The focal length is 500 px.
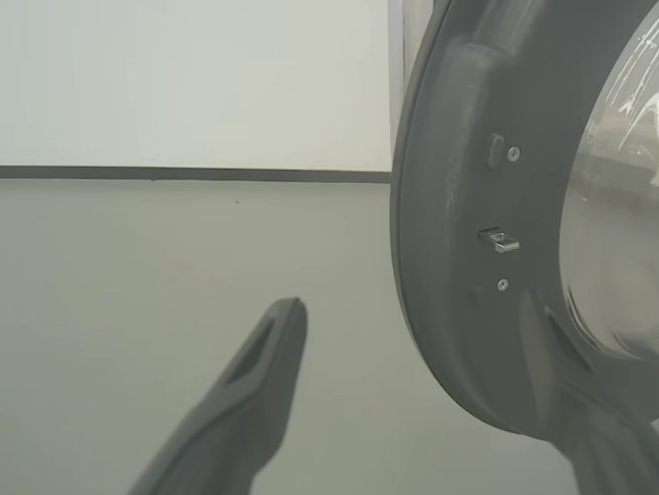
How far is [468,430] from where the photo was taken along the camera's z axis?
72.6cm

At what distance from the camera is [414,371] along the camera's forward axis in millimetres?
858

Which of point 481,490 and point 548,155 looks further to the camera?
point 481,490

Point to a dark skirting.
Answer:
(82, 173)

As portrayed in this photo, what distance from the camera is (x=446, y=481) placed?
0.650 meters

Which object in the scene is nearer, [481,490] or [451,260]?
[451,260]

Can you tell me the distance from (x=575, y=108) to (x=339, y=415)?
0.651 m

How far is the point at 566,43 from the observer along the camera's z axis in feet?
0.721

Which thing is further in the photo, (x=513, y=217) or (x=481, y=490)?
(x=481, y=490)

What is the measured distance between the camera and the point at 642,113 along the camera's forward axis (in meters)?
0.234

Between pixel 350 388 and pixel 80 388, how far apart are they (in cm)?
42.8

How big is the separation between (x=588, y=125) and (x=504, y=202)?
65 mm

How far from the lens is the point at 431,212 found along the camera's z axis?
239mm

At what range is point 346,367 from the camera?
0.889 meters

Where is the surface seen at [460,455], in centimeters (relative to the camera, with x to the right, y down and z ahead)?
(18.7, 30.0, 68.5)

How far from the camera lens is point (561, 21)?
215 millimetres

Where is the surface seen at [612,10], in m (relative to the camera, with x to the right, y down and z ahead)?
(0.137, -0.117, 0.220)

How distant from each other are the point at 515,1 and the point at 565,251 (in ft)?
0.441
